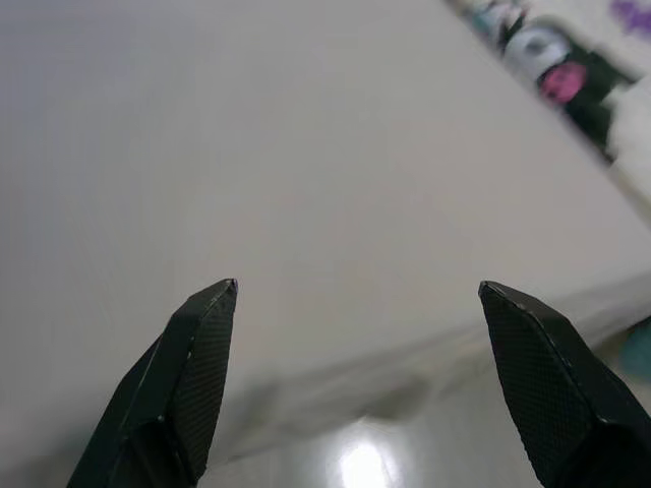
How much farther from the viewer is the point at column 639, row 163 than the point at column 542, row 318, in inches? -> 15.2 inches
Along the optical axis, what's the offset from the point at column 195, row 387 to the point at column 567, row 109, in inches? -> 17.1 inches
Say whether the point at column 598, row 70 is located less than 30 inches from the camera that shot this. -> yes
Report the depth value at the point at column 614, row 379. Use inches. -> 2.8 inches
Estimate the true distance between the point at column 567, row 109 and the point at column 542, row 318. Use inches. -> 21.0 inches
How much is the distance from the point at column 614, row 379 to the point at column 195, row 387, in inches? -> 3.0 inches
distance from camera to the point at column 188, row 369, in inches? -> 2.9 inches
